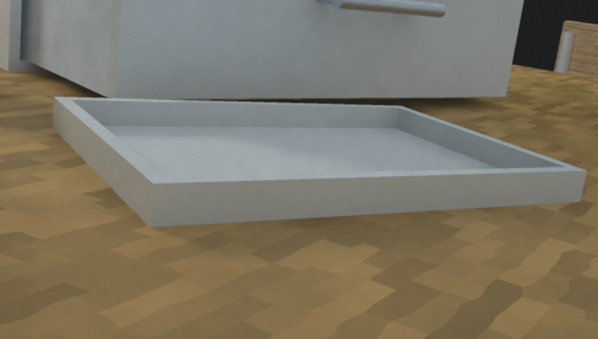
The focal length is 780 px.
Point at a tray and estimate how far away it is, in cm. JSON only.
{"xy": [298, 150], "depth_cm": 43.5}
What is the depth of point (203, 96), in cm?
51.6
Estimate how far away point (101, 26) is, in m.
0.49
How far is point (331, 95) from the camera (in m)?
0.59
